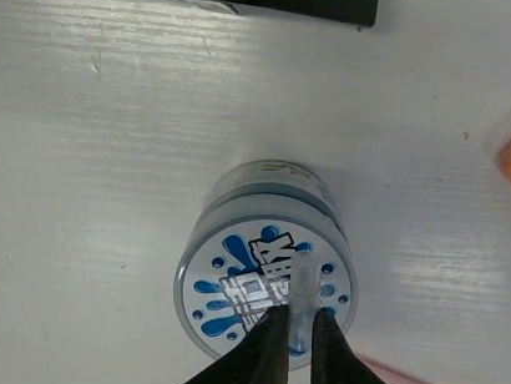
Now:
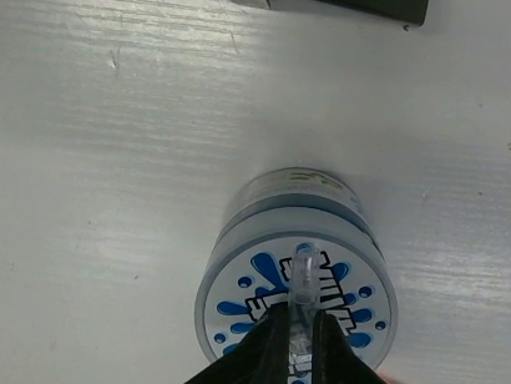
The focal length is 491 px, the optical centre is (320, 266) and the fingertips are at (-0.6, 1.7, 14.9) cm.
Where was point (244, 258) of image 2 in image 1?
[217, 240]
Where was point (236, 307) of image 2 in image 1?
[211, 286]
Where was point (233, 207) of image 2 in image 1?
[209, 197]
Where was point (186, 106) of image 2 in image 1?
[164, 105]
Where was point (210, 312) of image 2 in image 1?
[187, 291]
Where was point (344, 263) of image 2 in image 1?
[307, 243]
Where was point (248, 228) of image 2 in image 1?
[220, 214]
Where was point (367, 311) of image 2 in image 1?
[329, 286]
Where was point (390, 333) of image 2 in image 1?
[352, 306]
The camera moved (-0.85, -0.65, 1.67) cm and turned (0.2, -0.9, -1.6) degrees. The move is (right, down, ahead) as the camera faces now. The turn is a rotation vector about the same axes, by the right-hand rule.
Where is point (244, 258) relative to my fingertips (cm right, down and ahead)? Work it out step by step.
Match in image 1: (217, 240)
Lens distortion: small
Without the rotation = (217, 240) rotated by (-0.2, 0.9, 1.6) degrees = (226, 239)
Parallax in y = 239 - 258 = -19 px
Pixels from centre = 239 - 266 = -27 px
Depth = (focal length · move down - pixels from centre · move ahead) / parallax = (491 · (-0.65) - (-27) · 1.67) / (-19) = (-319.15 - (-45.09)) / (-19) = -274.06 / (-19) = 14.4 cm
Right of the camera = (x - centre x) · depth / focal length = (244 - 320) · 14.4 / 491 = -2.2 cm
Down from the camera = (y - centre y) · depth / focal length = (258 - 266) · 14.4 / 491 = -0.2 cm
From the fingertips = (right, down, depth) - fingertips = (-2.2, -0.2, 14.4) - (-0.6, 1.7, 14.9) = (-1.6, -1.9, -0.5) cm
If I closed now, would that point be between the fingertips? maybe
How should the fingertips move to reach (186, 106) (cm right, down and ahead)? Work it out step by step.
Match in image 1: (164, 105)
Lens distortion: small
Without the rotation = (164, 105) rotated by (-0.2, 0.9, 1.6) degrees = (177, 104)
Parallax in x = 177 - 186 = -9 px, too small to triangulate
Depth by eye ≈ 18.9 cm
Right of the camera = (x - centre x) · depth / focal length = (186 - 320) · 18.9 / 491 = -5.2 cm
Down from the camera = (y - centre y) · depth / focal length = (106 - 266) · 18.9 / 491 = -6.2 cm
From the fingertips = (right, down, depth) - fingertips = (-5.2, -6.2, 18.9) - (-0.6, 1.7, 14.9) = (-4.6, -7.9, 4.0) cm
If I closed now, would that point be between the fingertips? no
